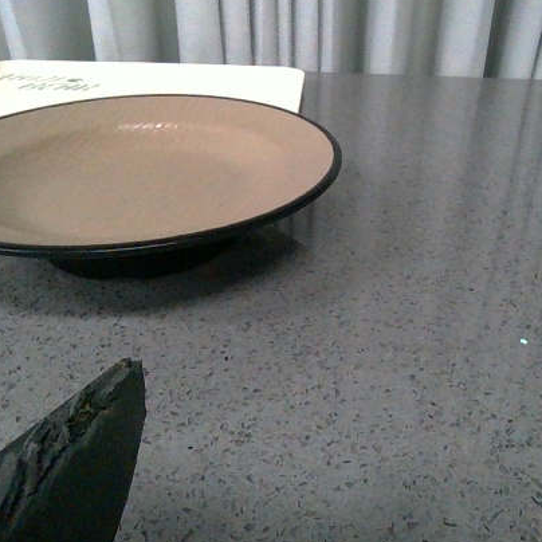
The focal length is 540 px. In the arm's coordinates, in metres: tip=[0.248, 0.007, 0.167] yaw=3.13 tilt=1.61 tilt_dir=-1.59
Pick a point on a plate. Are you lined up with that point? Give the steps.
Plate: at (137, 175)
Where the gripper would land if it went straight down: below the image
Error right in the image ≈ -0.114 m
Error up in the image ≈ 0.237 m
Image right, in the arm's axes = (cos(yaw), sin(yaw)) = (cos(3.13), sin(3.13)) = (-1.000, 0.012)
Image up, in the arm's axes = (-sin(yaw), cos(yaw)) = (-0.012, -1.000)
Move = error right × image right + error up × image up = -0.114 × (-1.000, 0.012) + 0.237 × (-0.012, -1.000) = (0.111, -0.238) m
Goal = tip + move = (0.248, 0.007) + (0.111, -0.238) = (0.359, -0.231) m
Length of the move = √(0.111² + (-0.238)²) = 0.263 m
Lined up (within 0.02 m)? 0.263 ≥ 0.02, so no
